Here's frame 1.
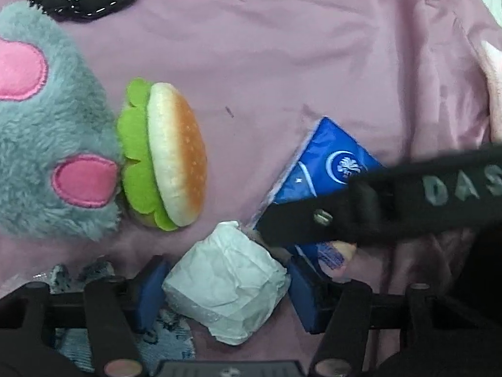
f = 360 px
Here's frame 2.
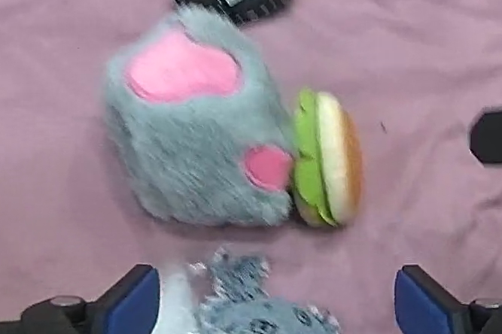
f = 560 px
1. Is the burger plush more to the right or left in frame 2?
right
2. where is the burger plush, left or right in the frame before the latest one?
left
